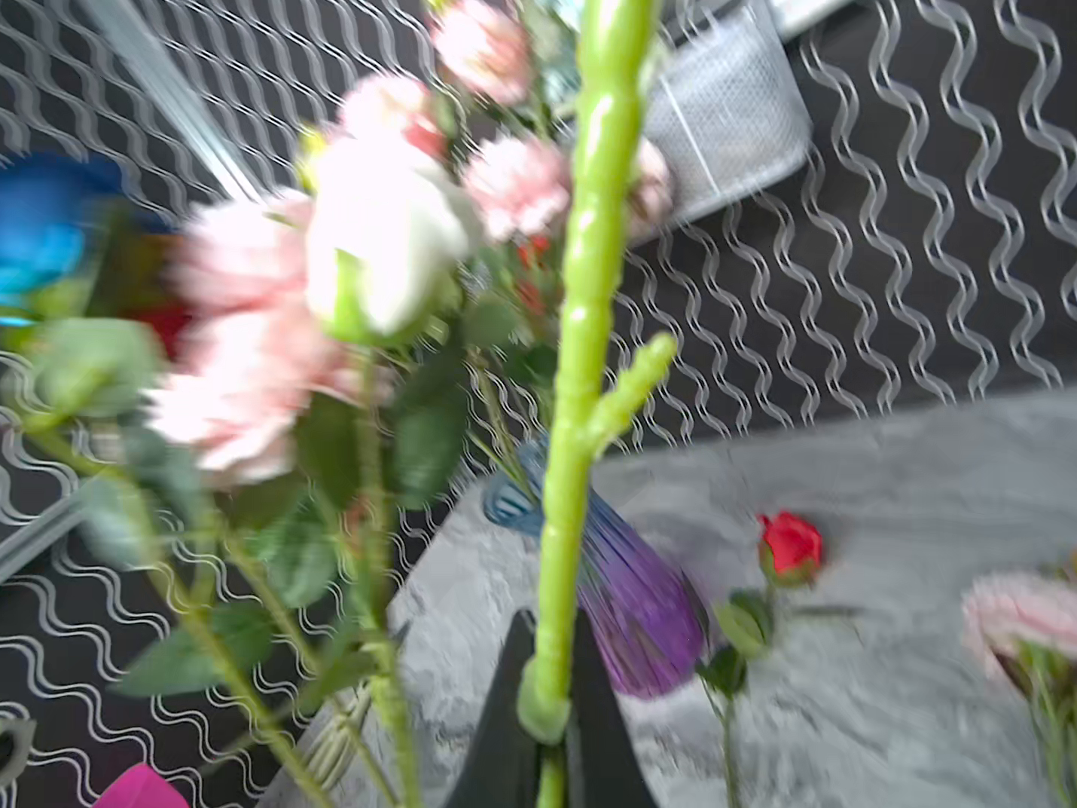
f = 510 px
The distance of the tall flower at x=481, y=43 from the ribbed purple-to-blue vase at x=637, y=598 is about sixteen inches.
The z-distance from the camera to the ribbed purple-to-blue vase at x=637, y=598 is sixteen inches.
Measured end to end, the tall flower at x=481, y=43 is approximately three inches.
